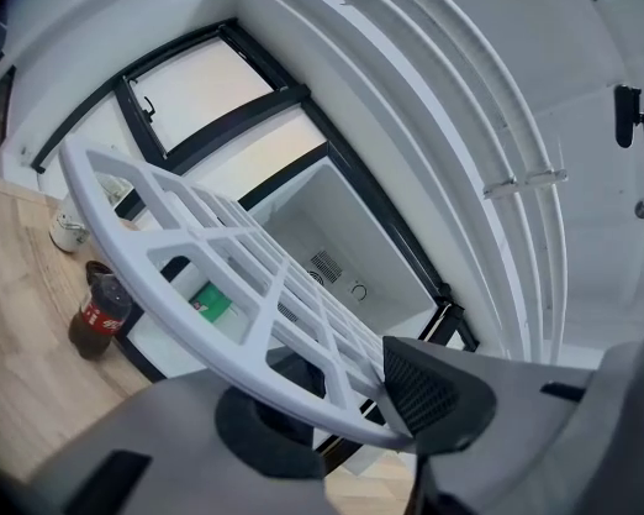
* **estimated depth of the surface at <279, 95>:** 31.8 inches
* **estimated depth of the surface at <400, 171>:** 32.9 inches
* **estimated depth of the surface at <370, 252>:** 15.1 inches
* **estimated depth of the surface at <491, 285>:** 41.0 inches
